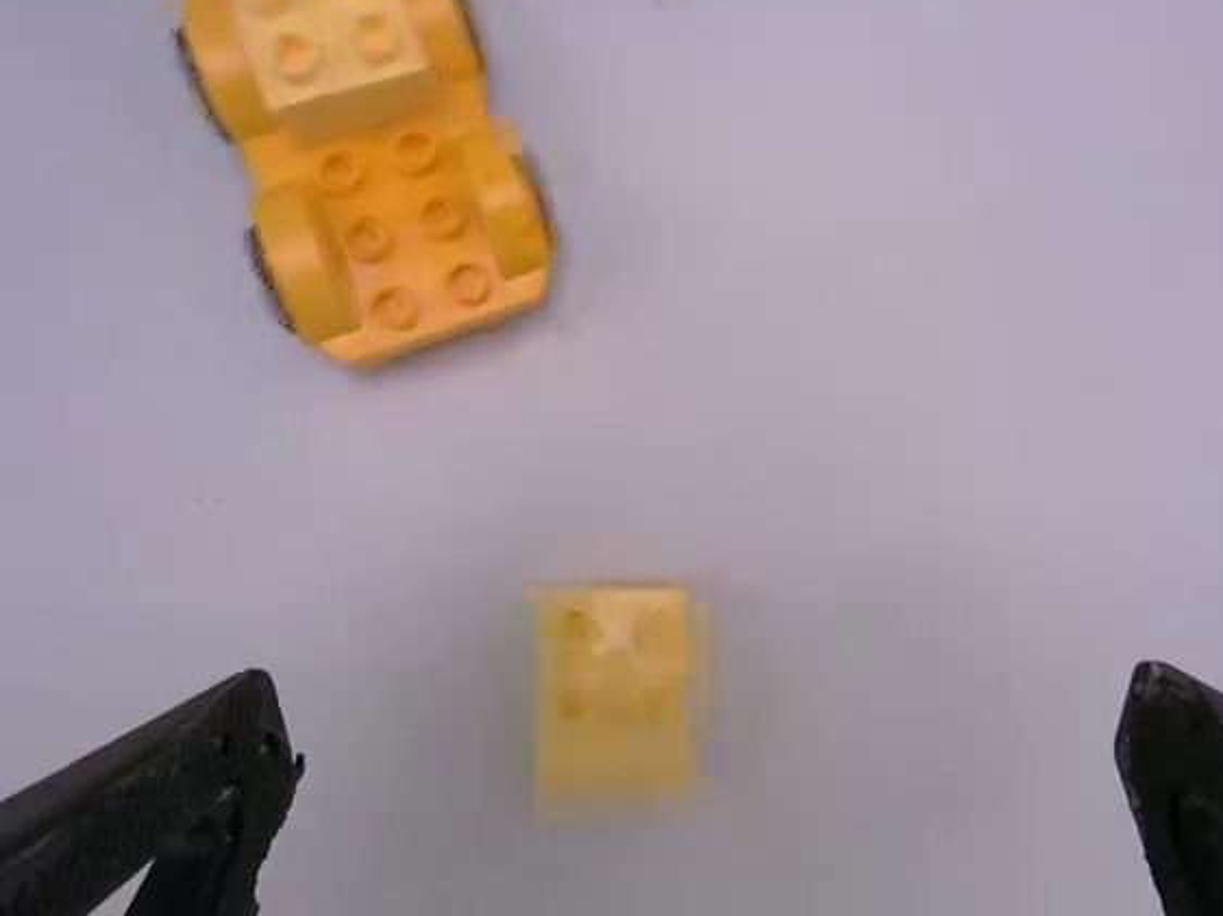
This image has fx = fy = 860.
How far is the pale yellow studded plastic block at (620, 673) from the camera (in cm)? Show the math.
Actual span ≈ 4.7 cm
Edges: (619, 586), (622, 797)
Span in the image = sqrt((622 - 619)^2 + (797 - 586)^2) = 211 px
Depth = focal length * actual span / span in the image = 860 * 4.7 / 211 = 19.2 cm
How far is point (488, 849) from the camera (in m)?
0.186
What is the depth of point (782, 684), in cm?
20.4
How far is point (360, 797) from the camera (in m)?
0.183
